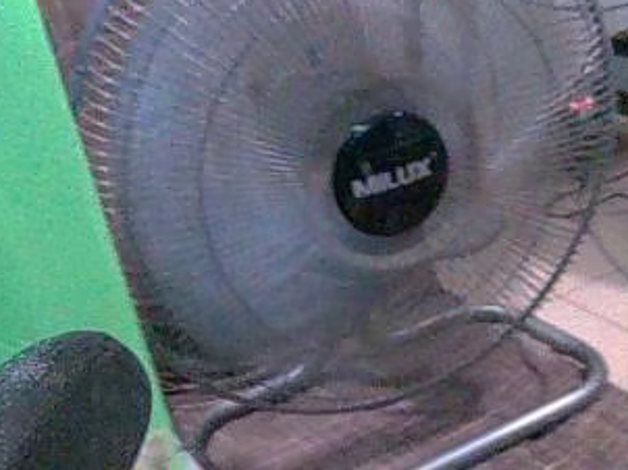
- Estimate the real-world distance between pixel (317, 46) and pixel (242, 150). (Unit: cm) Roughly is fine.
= 9
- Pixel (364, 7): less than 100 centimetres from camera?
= yes
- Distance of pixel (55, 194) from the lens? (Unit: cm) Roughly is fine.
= 29
